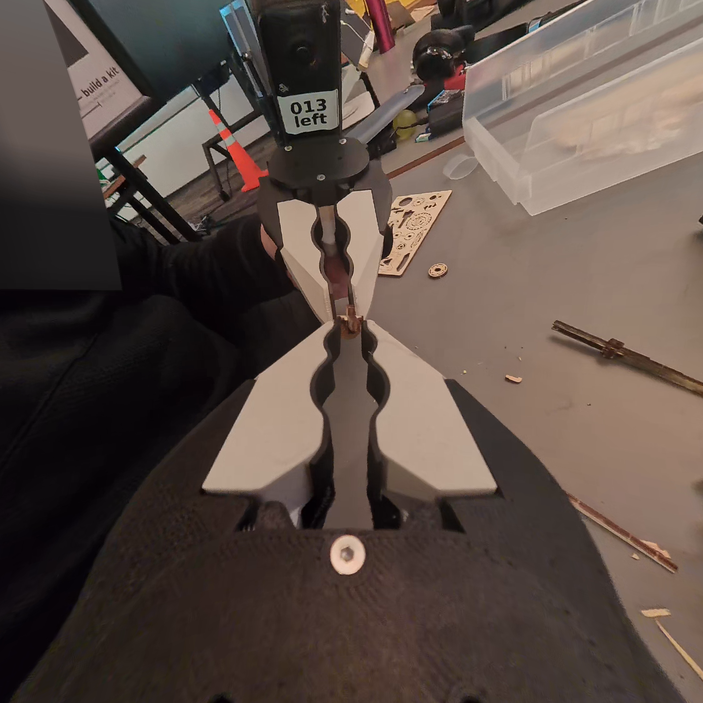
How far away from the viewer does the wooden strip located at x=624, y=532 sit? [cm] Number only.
15.8

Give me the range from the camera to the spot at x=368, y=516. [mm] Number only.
223

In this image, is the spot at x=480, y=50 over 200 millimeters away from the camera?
yes

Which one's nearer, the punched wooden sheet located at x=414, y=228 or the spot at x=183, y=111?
punched wooden sheet located at x=414, y=228

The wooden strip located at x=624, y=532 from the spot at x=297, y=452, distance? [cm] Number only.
19.6

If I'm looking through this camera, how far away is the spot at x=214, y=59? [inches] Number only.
104.4

